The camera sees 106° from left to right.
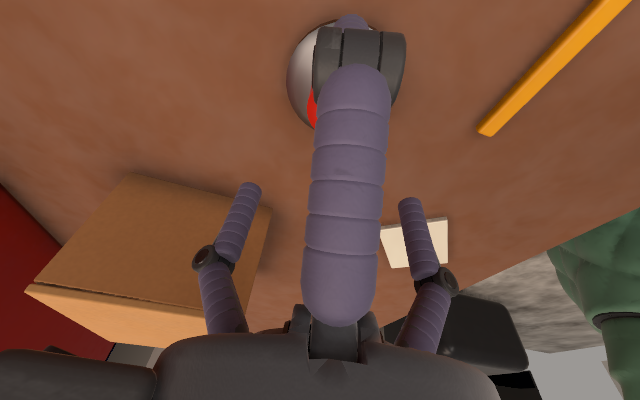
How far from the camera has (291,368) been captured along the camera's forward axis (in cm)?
3.5

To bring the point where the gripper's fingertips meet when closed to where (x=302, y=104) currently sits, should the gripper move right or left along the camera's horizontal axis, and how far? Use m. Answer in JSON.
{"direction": "left", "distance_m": 0.022}

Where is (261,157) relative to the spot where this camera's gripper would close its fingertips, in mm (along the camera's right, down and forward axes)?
(-72, -26, 137)

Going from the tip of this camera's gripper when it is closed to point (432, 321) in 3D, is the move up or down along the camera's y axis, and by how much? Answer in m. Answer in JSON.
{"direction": "down", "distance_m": 0.068}

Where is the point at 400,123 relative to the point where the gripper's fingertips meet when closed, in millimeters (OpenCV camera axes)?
(66, -50, 94)

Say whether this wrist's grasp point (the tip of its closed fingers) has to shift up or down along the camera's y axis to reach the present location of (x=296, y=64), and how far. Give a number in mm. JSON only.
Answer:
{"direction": "up", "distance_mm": 81}

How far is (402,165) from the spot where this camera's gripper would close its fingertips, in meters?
0.154

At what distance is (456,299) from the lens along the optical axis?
2429 mm

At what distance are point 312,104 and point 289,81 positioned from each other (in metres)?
0.044

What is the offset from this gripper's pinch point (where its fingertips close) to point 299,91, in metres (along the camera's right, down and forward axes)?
(-0.024, -0.067, 0.067)

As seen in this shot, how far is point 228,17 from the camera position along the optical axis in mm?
172

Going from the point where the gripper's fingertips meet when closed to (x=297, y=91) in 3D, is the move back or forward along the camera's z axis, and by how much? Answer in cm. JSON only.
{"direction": "forward", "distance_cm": 6.7}

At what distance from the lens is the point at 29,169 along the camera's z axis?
0.310m

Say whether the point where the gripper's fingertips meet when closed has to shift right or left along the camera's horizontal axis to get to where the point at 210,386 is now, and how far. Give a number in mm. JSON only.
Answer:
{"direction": "left", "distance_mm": 24}

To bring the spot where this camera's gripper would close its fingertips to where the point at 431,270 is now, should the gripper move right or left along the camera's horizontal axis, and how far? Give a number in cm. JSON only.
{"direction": "right", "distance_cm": 4.5}

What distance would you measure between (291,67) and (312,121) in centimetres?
4.8

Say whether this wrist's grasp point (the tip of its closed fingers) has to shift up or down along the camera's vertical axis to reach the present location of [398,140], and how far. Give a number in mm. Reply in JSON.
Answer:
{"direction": "up", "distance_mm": 37}

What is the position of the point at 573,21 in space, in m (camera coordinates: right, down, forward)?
(0.165, -0.116, 0.158)

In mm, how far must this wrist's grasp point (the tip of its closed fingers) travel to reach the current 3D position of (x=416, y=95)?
124

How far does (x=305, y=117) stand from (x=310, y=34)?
62 millimetres
